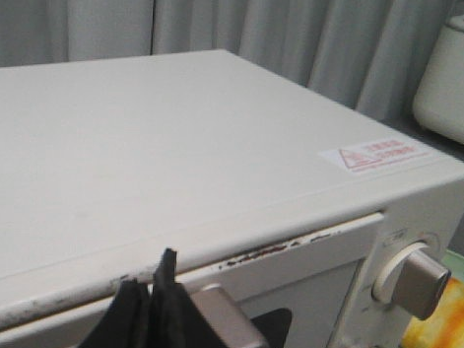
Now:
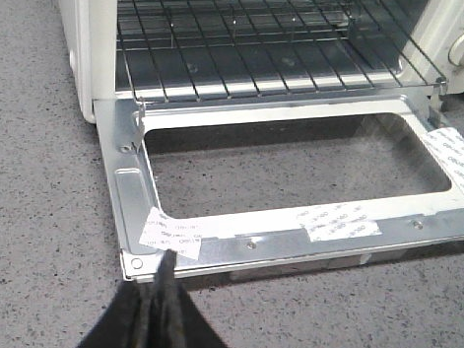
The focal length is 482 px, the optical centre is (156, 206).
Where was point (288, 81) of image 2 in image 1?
out of view
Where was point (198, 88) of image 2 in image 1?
out of view
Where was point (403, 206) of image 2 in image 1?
out of view
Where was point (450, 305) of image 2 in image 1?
out of view
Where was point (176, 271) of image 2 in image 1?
out of view
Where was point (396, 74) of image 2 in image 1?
out of view
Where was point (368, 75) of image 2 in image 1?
out of view
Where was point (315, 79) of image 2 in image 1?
out of view
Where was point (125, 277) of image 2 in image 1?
out of view
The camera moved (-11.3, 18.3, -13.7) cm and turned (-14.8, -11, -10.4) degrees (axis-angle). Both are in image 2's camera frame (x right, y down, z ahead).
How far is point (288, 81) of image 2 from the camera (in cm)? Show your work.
In image 1: out of view, so can't triangulate
Depth by eye ≈ 41.4 cm
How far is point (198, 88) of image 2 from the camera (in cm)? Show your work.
In image 1: out of view, so can't triangulate
Depth by eye ≈ 39.5 cm
